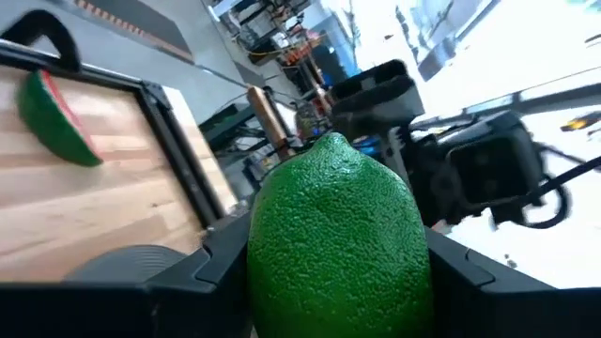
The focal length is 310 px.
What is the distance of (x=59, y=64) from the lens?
44.2cm

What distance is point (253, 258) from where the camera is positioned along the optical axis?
0.072 metres

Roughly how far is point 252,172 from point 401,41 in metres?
3.804

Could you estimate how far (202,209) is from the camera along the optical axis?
598 millimetres

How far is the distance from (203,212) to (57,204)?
0.262 m

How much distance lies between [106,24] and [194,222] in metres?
2.324

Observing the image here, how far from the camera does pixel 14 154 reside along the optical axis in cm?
34.1

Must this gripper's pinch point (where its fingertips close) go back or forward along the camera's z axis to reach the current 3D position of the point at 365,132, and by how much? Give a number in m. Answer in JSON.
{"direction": "forward", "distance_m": 0.122}

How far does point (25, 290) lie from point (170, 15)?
157.53 inches

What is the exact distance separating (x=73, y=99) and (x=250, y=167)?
2153 mm

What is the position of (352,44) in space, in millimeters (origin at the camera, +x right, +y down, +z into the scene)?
(847, -2148, 5126)

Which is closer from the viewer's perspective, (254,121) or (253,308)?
(253,308)

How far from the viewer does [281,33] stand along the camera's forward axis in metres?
5.313

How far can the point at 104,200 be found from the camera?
0.420 meters

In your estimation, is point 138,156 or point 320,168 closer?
point 320,168

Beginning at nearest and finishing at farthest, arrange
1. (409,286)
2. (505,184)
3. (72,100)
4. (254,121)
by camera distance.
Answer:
(409,286)
(505,184)
(72,100)
(254,121)

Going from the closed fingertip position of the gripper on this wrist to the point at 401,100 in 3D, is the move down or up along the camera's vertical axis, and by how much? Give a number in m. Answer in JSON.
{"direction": "up", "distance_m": 0.071}

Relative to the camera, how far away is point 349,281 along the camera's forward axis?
66 mm

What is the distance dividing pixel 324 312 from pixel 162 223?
49.7 cm

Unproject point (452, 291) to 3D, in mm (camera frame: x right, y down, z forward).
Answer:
(31, 25, 64)

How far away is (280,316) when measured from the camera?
68 mm

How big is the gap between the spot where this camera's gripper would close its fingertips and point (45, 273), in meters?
0.352

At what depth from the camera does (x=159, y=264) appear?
17.55 inches

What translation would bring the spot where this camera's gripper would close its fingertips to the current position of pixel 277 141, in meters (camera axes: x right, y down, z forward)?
(-0.142, -0.179, 1.503)

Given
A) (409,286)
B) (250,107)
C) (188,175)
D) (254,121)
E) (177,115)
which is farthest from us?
(254,121)

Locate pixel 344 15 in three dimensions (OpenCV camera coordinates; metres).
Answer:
(0.695, -2.605, 5.048)

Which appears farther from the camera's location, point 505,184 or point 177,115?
point 177,115
